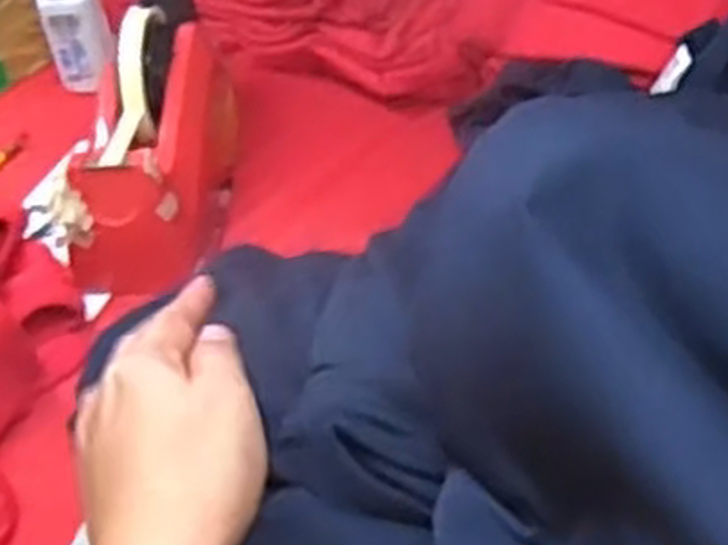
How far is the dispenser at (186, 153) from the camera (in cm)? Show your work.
Opposite edges: (179, 27), (179, 282)
True size: about 16.3 cm
Apparent size = 282 - 27 = 255 px
Focal length: about 1270 px
Distance = focal length * true size / apparent size = 1270 * 16.3 / 255 = 81.2 cm
